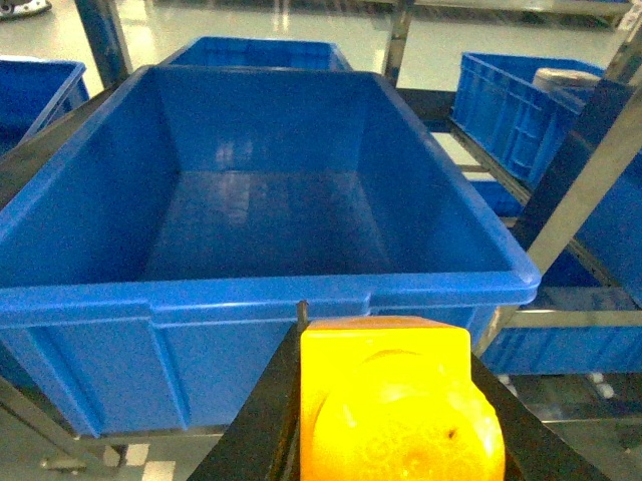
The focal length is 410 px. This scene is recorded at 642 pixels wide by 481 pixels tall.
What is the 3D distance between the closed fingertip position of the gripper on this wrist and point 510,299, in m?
0.186

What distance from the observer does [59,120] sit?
750 millimetres

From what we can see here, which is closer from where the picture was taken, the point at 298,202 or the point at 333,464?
the point at 333,464

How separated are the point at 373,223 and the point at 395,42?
0.594 meters

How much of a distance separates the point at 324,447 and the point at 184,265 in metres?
0.486

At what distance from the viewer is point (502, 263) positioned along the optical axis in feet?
0.905

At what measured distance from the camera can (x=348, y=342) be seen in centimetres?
7.0

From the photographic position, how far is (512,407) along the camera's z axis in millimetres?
68

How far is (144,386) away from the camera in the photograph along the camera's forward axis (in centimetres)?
28.7

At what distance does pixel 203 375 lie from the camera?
283mm

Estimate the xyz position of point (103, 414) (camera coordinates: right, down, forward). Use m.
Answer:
(-0.174, 0.129, 0.311)

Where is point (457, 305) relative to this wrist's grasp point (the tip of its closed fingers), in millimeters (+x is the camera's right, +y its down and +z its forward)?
(71, 13, 150)

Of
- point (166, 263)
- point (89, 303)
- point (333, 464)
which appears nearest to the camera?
point (333, 464)

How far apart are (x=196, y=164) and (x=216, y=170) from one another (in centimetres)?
3.4

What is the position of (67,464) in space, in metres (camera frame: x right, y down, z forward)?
(-0.565, 0.470, 0.872)

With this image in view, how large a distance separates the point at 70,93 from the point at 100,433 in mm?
981

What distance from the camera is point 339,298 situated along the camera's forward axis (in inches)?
9.18

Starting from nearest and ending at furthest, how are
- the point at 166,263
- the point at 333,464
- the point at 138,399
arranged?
the point at 333,464
the point at 138,399
the point at 166,263

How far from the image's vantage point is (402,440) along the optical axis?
0.198ft

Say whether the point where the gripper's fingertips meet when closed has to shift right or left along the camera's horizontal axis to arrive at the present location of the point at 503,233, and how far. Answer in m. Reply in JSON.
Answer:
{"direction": "right", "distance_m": 0.118}

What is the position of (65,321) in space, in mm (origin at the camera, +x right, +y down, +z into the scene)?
(-147, 41, 224)

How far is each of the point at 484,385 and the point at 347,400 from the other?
25 mm

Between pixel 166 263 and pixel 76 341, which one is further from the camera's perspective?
pixel 166 263

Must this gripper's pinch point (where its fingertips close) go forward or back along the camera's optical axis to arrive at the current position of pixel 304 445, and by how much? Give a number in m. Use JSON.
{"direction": "back", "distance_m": 0.036}

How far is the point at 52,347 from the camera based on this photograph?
0.820ft

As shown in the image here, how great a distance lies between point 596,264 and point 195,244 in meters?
0.599

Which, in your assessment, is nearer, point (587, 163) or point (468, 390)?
point (468, 390)
